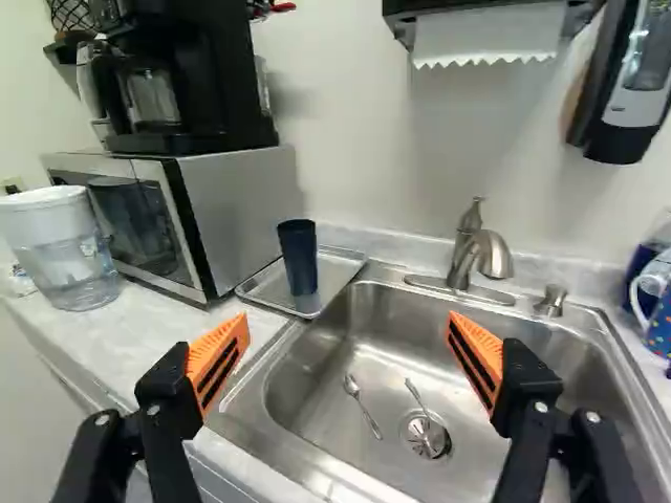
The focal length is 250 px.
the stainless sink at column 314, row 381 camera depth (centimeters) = 56.4
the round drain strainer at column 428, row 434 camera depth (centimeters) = 52.7
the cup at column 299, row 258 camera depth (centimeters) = 54.9
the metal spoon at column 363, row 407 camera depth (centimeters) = 57.2
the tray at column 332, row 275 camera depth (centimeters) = 68.4
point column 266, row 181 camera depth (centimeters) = 61.7
